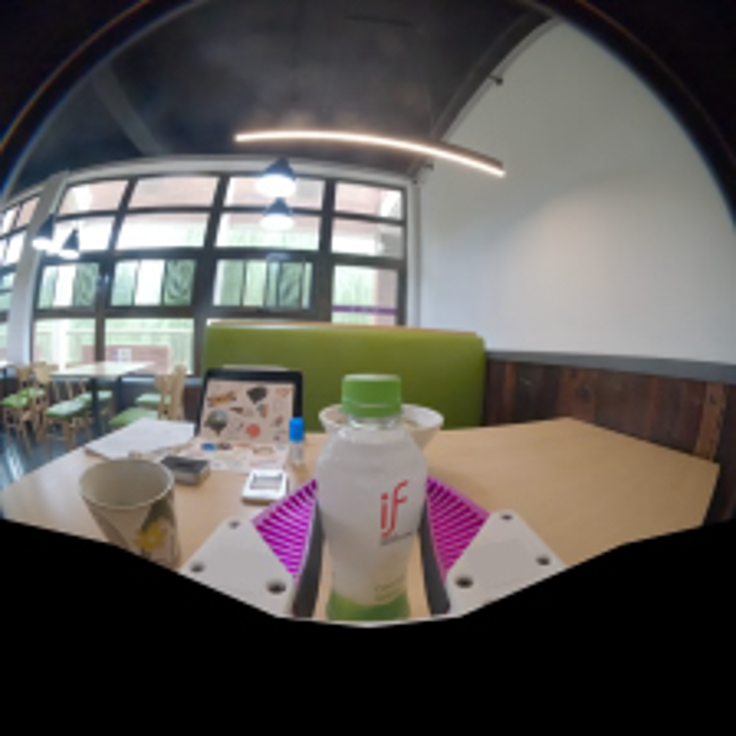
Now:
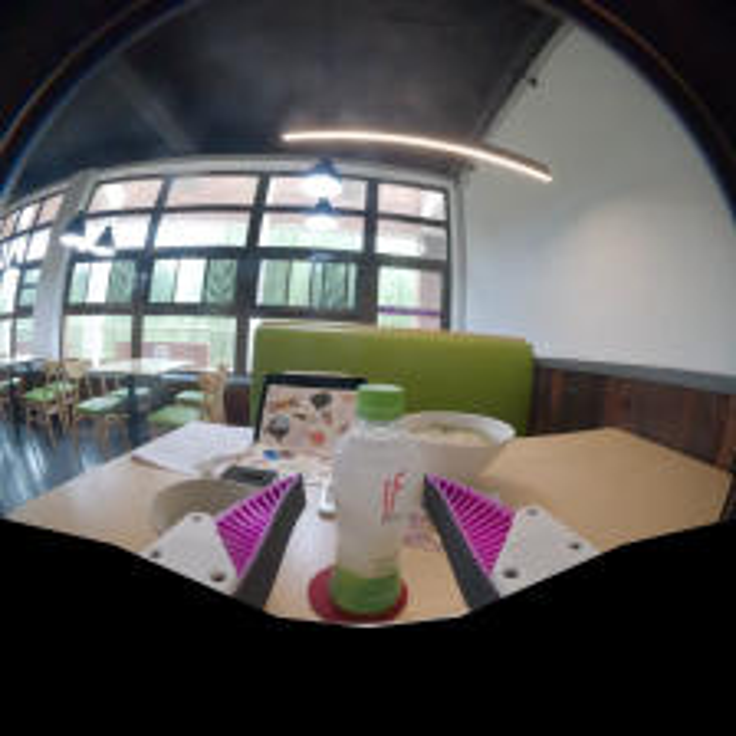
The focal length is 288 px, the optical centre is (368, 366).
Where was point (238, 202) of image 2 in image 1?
[198, 202]
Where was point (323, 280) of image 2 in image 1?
[279, 280]
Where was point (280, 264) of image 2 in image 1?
[238, 264]
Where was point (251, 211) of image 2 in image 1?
[210, 212]
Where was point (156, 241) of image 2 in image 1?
[118, 243]
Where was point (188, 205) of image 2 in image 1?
[151, 206]
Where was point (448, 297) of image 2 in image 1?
[403, 294]
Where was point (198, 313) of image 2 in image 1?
[158, 316]
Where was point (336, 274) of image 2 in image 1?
[292, 273]
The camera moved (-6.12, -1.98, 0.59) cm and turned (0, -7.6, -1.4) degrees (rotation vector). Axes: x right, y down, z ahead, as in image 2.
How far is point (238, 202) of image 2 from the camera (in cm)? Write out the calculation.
Same point in image 1: (198, 202)
Lens distortion: too large to triangulate
Estimated depth ≈ 268.5 cm
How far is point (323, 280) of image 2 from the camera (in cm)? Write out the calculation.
Same point in image 1: (279, 280)
Lens distortion: small
Corrected for the turn = (279, 280) rotated by (0, 7.6, 1.4) degrees = (321, 281)
Parallax in x = 321 - 323 = -2 px, too small to triangulate
Estimated depth ≈ 298.1 cm
